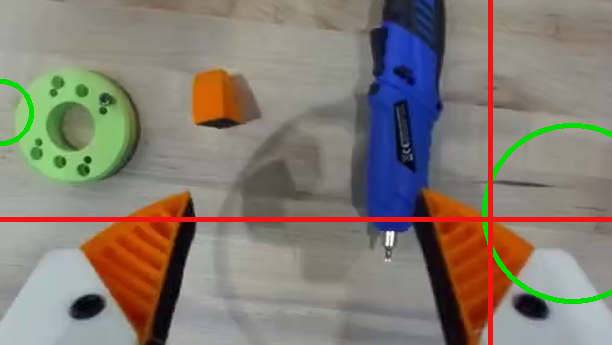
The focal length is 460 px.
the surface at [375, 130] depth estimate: 339 millimeters.
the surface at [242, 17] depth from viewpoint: 368 millimeters.
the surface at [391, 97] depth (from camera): 333 millimeters.
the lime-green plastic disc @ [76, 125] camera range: 371 millimeters.
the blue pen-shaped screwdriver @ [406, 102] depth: 331 millimeters.
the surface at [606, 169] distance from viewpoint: 377 millimeters.
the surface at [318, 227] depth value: 379 millimeters.
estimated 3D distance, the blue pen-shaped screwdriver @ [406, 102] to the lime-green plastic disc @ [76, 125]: 259 millimeters.
